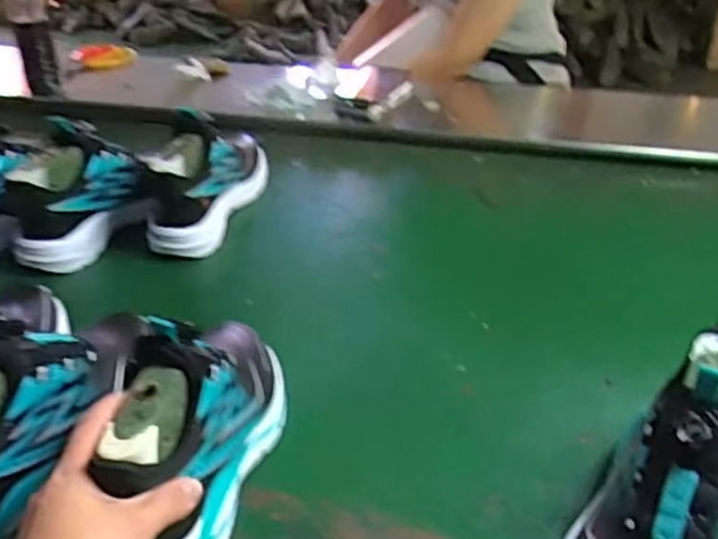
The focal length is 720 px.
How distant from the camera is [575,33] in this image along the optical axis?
2.586 metres

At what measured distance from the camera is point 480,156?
3.240 ft

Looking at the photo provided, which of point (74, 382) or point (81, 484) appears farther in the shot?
point (74, 382)

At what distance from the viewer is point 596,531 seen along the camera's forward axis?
1.542 ft

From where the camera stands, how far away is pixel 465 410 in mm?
625

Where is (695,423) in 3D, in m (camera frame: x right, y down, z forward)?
(0.208, 0.095, 0.439)

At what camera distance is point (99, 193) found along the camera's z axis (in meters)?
0.807

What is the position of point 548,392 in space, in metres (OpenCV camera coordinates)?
(0.169, 0.109, 0.636)

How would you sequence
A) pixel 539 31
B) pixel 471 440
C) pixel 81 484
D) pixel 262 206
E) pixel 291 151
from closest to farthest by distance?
pixel 81 484, pixel 471 440, pixel 262 206, pixel 291 151, pixel 539 31

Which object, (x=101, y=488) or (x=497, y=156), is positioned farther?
(x=497, y=156)

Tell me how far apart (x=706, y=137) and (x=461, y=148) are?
50.5 centimetres

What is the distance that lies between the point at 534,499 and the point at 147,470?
0.293m

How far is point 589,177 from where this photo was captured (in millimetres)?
938

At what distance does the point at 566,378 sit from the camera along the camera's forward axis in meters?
0.637

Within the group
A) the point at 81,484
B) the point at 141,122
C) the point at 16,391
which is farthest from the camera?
the point at 141,122

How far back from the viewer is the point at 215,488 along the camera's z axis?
1.620 ft

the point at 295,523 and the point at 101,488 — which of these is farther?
the point at 295,523

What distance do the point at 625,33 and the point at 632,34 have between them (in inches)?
0.91

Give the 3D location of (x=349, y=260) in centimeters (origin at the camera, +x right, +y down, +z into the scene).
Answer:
(-1.1, -1.0, 81.3)

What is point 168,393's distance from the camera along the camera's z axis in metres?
0.467

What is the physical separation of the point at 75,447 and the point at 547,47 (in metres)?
1.064

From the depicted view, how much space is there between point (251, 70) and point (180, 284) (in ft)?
1.572

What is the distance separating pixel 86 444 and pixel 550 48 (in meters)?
1.063
